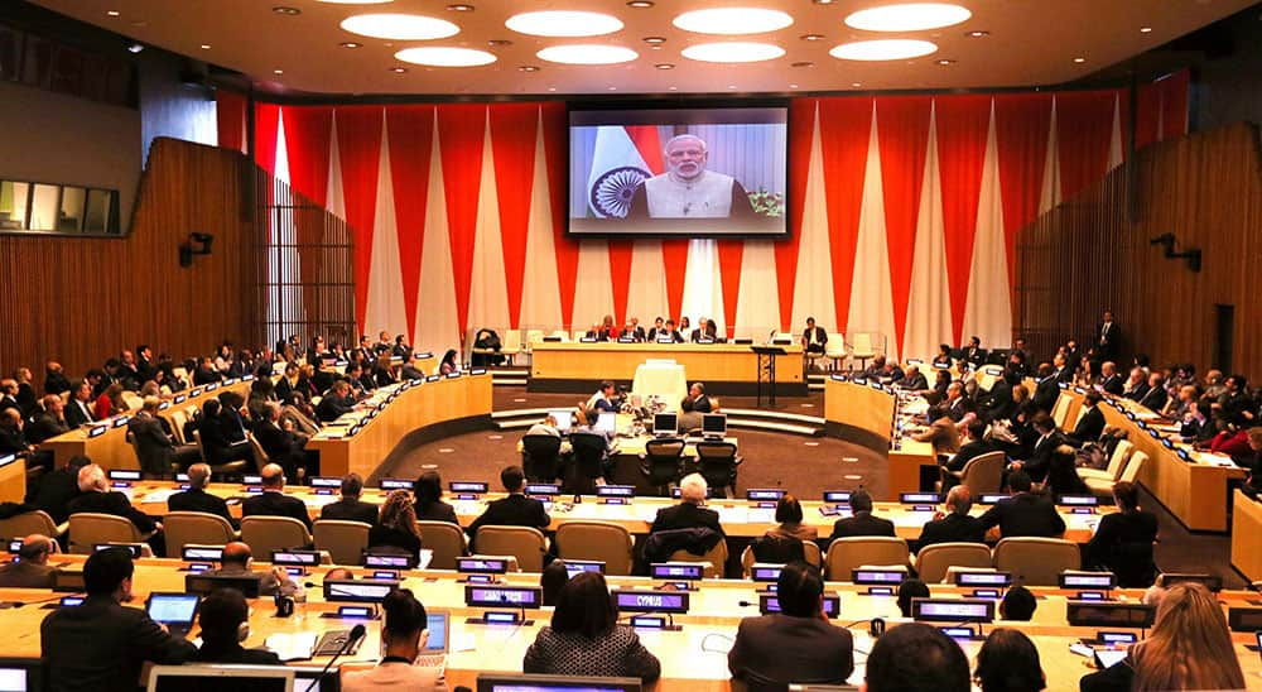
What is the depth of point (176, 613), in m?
5.352
